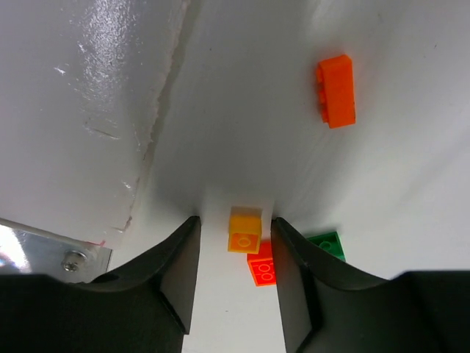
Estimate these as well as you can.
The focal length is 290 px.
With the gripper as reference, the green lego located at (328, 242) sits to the right.
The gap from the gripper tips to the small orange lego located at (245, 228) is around 0.9 centimetres.
